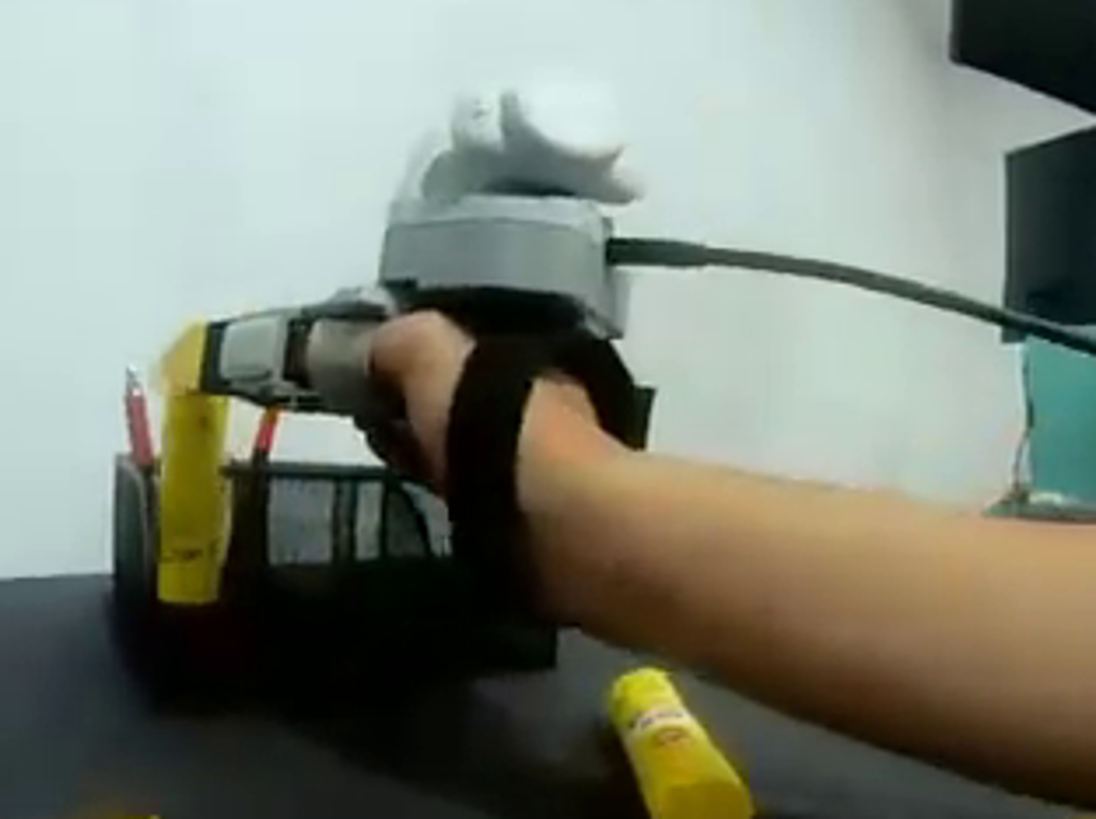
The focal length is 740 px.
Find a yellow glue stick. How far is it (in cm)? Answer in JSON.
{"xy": [695, 789], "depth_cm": 20.4}
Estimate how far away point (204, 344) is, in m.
0.232
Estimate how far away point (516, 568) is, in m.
0.196
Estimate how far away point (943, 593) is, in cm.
15.1
